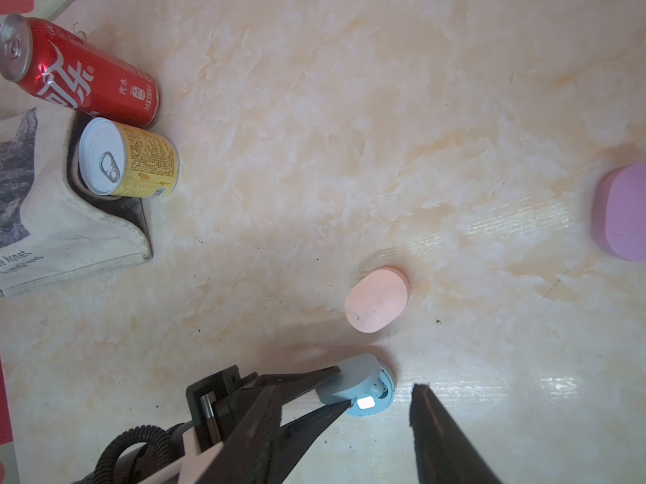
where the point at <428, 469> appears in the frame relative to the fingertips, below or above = Below
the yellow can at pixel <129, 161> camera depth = 11.4 inches
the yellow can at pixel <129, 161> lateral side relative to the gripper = Left
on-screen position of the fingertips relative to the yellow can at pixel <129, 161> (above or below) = Below
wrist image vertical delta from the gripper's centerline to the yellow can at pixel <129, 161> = 1.1 inches up
